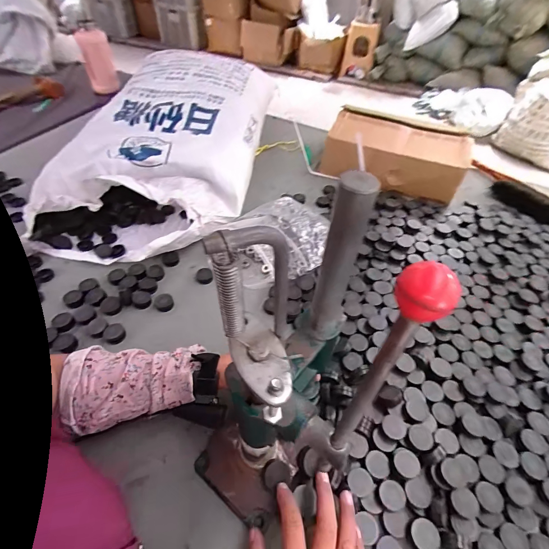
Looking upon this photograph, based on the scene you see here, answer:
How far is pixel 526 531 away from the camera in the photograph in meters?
0.385

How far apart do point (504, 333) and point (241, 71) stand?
0.972 m

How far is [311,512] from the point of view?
1.220ft

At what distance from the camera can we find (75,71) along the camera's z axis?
3.896ft

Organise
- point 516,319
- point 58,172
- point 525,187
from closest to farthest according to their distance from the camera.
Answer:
point 516,319 → point 58,172 → point 525,187

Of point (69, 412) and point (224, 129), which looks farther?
point (224, 129)

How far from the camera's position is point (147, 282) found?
0.610 meters

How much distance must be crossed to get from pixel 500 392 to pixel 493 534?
7.36 inches

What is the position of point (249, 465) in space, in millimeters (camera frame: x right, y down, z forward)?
(-31, 241, 394)

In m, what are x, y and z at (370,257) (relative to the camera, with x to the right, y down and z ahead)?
(0.212, -0.036, 0.688)

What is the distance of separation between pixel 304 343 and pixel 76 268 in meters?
0.533

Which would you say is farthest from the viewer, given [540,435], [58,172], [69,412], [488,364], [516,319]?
[58,172]

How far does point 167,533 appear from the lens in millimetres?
380

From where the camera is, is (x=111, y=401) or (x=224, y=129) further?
(x=224, y=129)

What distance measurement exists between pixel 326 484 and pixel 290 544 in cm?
6.6

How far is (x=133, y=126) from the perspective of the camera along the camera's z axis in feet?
2.522

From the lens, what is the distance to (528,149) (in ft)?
7.217

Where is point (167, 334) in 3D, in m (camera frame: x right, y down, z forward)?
(-0.192, 0.107, 0.558)

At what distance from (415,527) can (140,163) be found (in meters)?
0.823

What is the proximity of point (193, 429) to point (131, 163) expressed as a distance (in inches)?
23.33

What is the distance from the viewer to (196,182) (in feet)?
2.391

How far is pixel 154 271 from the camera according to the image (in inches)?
24.91

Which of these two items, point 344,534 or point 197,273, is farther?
point 197,273
